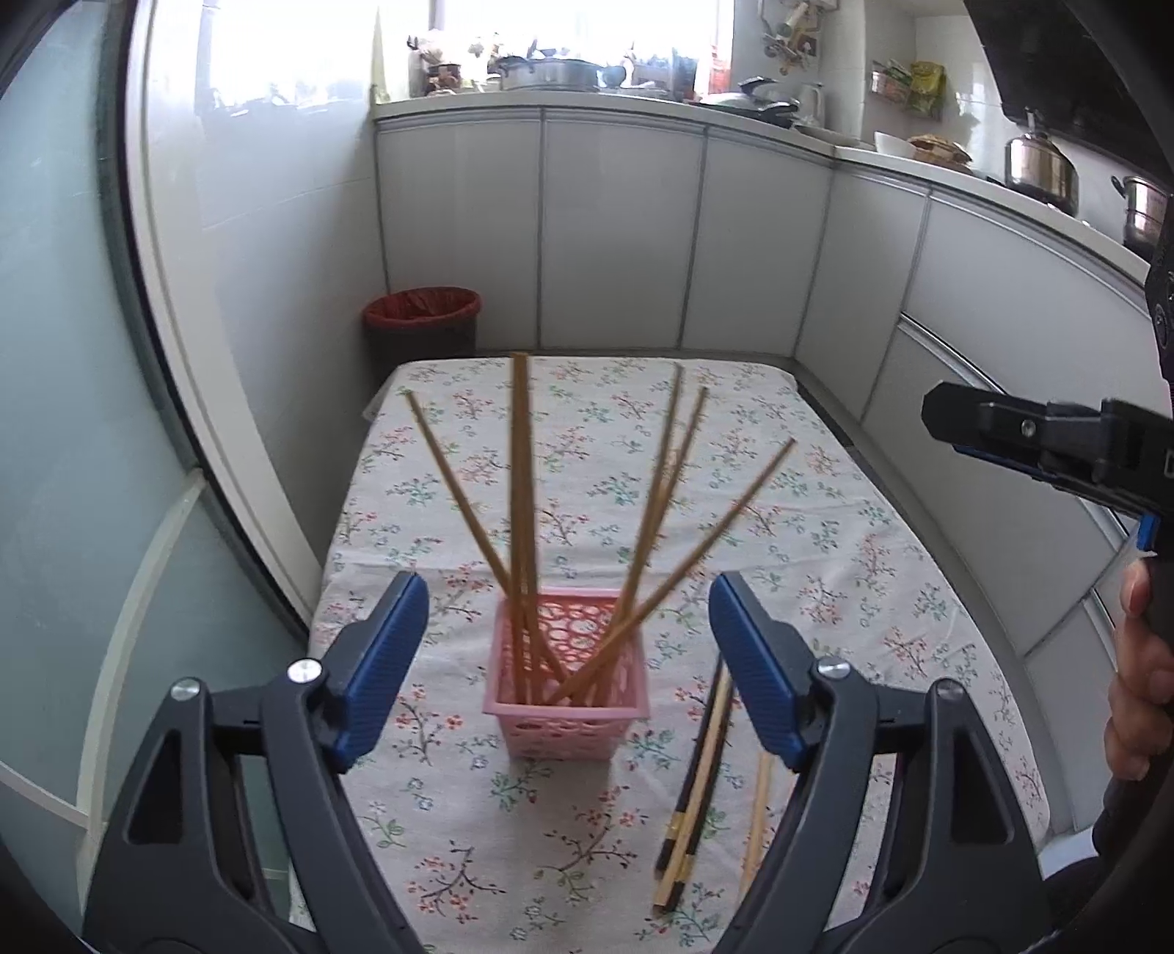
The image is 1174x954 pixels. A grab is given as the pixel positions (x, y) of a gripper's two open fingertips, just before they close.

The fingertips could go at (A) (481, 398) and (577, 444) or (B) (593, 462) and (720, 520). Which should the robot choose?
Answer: A

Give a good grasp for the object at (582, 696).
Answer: [[494, 396], [568, 444]]

